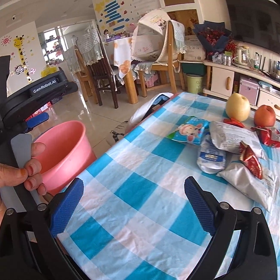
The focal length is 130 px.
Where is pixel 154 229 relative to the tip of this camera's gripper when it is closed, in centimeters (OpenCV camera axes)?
(2.6, 8.9, 3.1)

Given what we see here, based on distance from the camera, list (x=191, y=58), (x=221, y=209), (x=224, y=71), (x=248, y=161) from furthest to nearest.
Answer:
(x=191, y=58), (x=224, y=71), (x=248, y=161), (x=221, y=209)

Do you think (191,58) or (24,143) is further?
(191,58)

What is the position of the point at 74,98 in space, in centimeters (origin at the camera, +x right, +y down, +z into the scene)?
(-130.1, -83.5, 234.1)

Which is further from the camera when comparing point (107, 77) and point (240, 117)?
point (107, 77)

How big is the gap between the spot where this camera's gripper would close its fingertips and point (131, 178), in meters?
0.11

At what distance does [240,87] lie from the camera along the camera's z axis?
95.2 cm

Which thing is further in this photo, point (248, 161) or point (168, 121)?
point (168, 121)

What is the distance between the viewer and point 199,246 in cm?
12.5

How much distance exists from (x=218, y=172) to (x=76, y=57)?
178.7 centimetres

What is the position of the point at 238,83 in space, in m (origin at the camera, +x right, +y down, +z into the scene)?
(1.019, -0.585, 0.988)

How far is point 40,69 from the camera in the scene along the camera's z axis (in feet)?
7.02

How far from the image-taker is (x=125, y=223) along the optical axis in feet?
0.56

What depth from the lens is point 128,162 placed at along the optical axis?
26.6cm

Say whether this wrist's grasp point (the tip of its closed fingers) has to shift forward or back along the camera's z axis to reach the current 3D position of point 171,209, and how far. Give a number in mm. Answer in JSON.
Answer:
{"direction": "forward", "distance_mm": 51}

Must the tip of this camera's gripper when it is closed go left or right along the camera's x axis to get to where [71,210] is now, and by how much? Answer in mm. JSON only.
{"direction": "left", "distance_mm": 48}

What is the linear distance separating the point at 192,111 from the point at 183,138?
0.504ft

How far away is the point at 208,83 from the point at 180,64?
41.4cm

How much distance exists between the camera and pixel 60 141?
1.225ft

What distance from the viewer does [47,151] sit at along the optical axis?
0.35m

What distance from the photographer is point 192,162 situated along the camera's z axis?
239mm

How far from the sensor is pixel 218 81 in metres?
1.13

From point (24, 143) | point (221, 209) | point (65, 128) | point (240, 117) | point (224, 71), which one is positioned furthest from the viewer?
point (224, 71)

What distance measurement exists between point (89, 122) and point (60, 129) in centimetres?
112.5

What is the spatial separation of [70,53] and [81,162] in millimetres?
1773

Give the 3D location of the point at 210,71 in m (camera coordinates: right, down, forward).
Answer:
(0.759, -0.734, 1.131)

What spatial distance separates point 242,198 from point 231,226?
0.17 m
